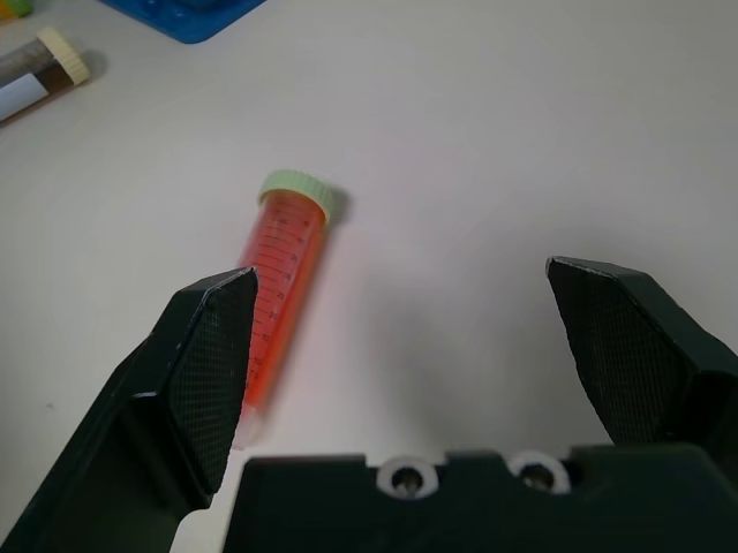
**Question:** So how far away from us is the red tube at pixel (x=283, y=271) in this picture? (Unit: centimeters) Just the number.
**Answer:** 18.4

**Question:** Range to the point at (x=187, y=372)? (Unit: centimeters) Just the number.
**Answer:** 6.5

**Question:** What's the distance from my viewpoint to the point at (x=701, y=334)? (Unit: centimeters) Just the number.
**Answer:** 6.4

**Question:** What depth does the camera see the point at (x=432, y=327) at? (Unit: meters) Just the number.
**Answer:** 0.173

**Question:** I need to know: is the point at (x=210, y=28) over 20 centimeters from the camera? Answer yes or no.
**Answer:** yes

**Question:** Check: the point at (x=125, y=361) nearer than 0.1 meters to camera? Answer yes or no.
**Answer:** yes

